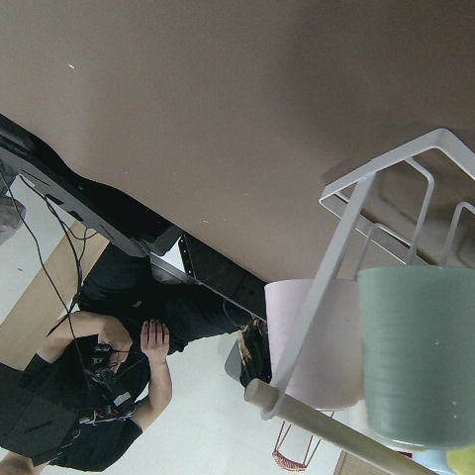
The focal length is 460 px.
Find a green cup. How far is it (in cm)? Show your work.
Pixel: (429, 317)
Opposite edges: (422, 446), (430, 267)
Span in the image = sqrt((430 - 422)^2 + (446 - 267)^2) = 179 px
True span: about 8.2 cm
Distance from the camera = focal length * true span / span in the image = 460 * 8.2 / 179 = 21.1 cm
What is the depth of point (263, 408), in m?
0.245
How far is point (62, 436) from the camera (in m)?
1.042
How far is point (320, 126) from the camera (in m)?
0.309
